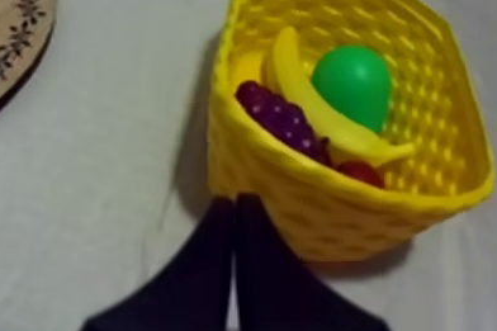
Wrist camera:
From where the camera sits, is the yellow basket at (346, 214) closer or farther than the green pear?
Closer
Centring the yellow basket at (346, 214) horizontally in the frame: does it need to travel right or left?
Left
Based on the photo, is the green pear narrow enough to grip with fingers that open to 2.8 cm?
No
From the yellow basket at (346, 214), which vertical direction in the image leads to the green pear? Say up or down.
Up
Assuming the camera doesn't move, which way should the green pear be pushed sideways so it sits in the horizontal centre of the image?
Left
